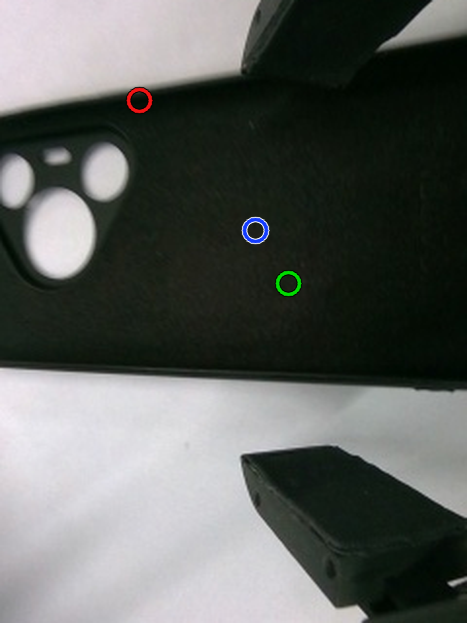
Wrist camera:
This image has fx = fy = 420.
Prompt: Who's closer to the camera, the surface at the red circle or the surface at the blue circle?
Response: It's the surface at the blue circle.

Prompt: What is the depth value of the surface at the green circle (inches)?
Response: 3.9 in.

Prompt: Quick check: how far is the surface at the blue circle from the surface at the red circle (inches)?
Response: It's about 2.5 in.

